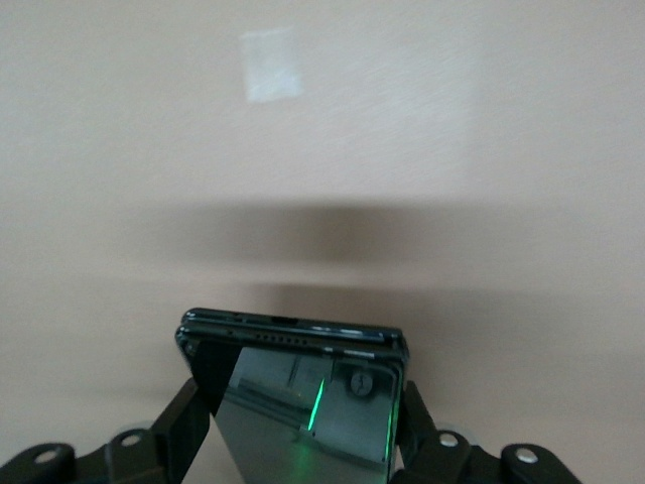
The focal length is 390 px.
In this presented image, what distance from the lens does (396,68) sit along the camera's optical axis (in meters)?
0.172

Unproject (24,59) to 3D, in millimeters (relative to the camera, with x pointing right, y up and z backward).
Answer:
(-140, 87, -181)

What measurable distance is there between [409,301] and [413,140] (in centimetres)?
7.8

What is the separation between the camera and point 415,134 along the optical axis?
17.7 centimetres

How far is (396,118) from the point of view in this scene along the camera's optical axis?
176 mm

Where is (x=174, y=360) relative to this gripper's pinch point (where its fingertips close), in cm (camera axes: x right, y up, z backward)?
(-7.1, 0.1, -4.6)

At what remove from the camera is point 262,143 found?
183 mm

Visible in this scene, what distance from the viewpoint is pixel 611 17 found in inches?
6.39

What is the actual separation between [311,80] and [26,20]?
133 millimetres

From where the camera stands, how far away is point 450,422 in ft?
0.682

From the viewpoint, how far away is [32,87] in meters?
0.184

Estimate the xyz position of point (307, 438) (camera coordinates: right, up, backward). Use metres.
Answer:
(-0.006, -0.069, -0.140)

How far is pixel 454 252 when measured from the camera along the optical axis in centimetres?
18.8

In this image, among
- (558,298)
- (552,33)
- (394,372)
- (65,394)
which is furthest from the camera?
(65,394)

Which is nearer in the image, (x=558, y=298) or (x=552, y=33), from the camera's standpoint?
(x=552, y=33)

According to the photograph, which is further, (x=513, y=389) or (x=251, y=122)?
(x=513, y=389)

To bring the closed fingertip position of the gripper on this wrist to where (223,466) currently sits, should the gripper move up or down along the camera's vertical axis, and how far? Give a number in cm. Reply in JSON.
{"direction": "down", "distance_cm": 6.3}

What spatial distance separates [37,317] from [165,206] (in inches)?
3.86

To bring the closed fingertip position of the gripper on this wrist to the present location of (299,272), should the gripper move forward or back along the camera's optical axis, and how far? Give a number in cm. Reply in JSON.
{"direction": "forward", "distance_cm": 3.1}

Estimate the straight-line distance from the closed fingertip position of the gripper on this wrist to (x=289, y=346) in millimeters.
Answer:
53

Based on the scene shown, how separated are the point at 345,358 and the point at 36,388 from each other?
0.203 metres

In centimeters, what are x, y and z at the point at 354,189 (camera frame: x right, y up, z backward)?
(1.3, 2.7, -18.5)

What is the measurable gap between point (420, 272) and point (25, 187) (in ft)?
0.662

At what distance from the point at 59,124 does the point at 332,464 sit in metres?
0.196

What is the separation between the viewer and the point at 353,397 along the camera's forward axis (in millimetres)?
126

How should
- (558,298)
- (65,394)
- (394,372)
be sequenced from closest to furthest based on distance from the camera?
(394,372) → (558,298) → (65,394)

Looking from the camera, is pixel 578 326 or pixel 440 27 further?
pixel 578 326
